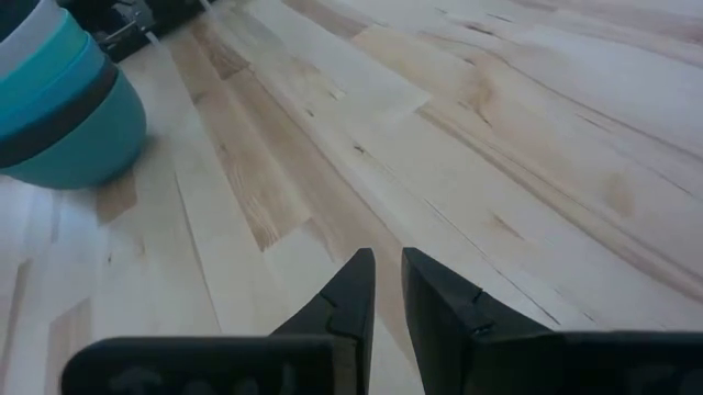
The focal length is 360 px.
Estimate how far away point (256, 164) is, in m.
0.308
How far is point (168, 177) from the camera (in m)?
0.344
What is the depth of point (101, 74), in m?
0.324
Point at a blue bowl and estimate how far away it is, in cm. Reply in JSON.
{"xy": [91, 155], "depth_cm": 33.4}
